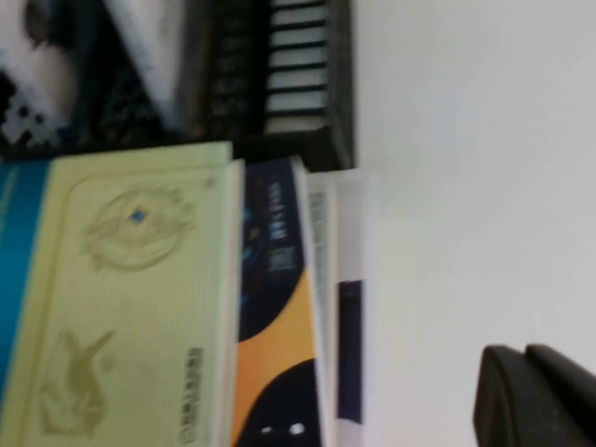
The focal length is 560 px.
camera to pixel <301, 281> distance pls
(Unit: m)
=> Close to 0.295 meters.
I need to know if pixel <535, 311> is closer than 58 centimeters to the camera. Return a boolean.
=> True
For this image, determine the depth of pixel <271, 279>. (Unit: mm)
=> 299 millimeters from the camera.
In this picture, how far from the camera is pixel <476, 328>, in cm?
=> I'd say 36.3 centimeters.
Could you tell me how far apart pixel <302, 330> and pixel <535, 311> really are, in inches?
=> Around 6.5 inches, point to point.
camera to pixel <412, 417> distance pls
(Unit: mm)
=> Pixel <412, 417> sits about 350 millimeters away.
